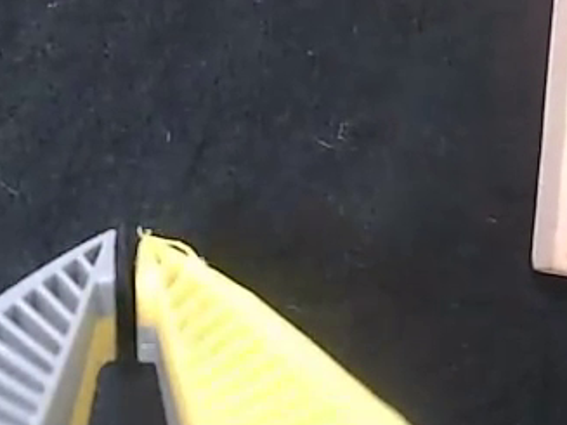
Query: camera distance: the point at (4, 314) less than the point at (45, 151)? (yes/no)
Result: yes
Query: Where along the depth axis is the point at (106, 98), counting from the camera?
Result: approximately 0.150m
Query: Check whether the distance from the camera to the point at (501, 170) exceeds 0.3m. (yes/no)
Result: no
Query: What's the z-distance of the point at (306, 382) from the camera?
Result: approximately 0.100m
